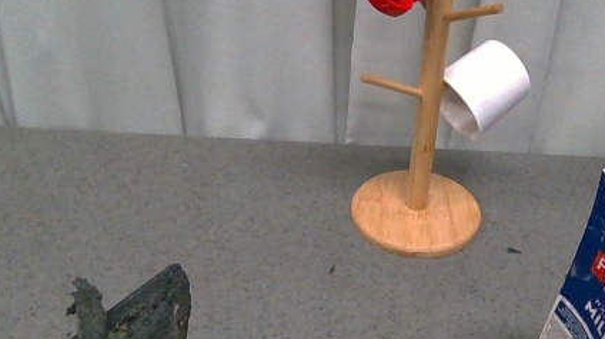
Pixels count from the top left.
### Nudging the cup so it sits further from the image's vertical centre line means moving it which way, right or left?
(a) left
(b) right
b

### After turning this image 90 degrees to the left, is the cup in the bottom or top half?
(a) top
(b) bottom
a

